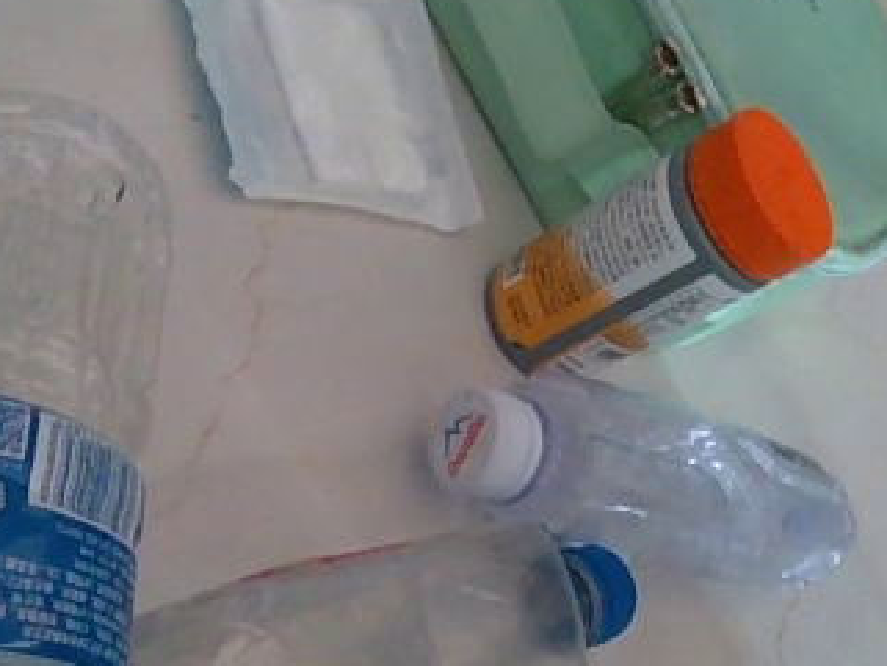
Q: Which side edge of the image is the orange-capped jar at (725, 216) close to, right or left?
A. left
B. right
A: B. right
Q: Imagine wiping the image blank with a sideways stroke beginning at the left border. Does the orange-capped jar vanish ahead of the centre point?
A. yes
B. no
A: B. no
